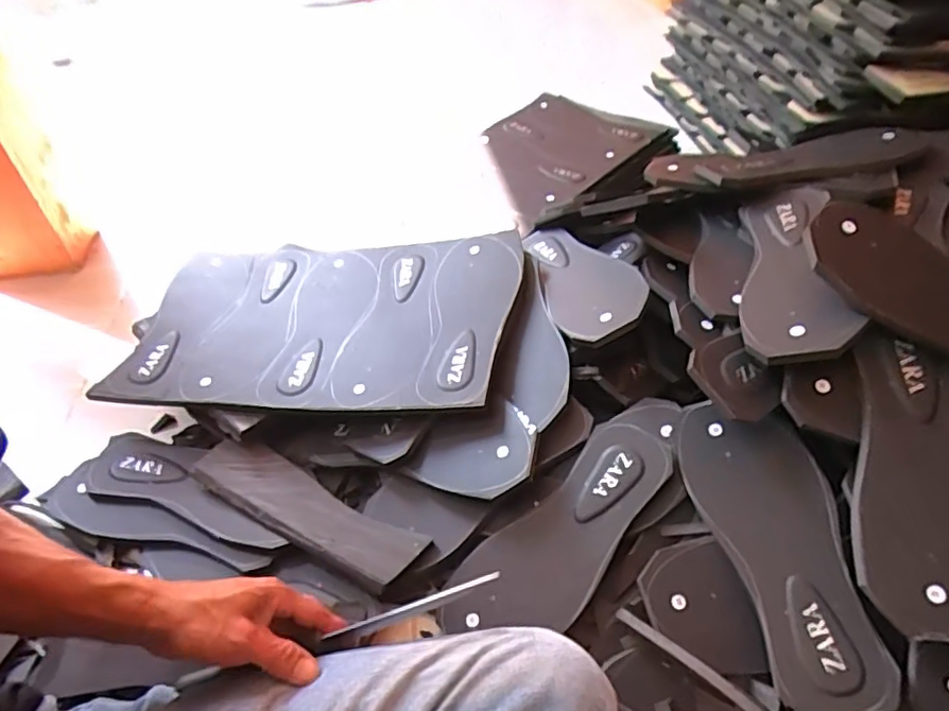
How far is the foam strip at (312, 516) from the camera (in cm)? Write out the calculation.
Endpoints: (206, 455), (407, 568)
Physical span ≈ 22.3 cm
Span in the image = √((407 - 206)² + (568 - 455)²) = 231 px
Focal length ≈ 600 px
Depth = focal length · physical span / span in the image = 600 · 22.3 / 231 = 57.9 cm
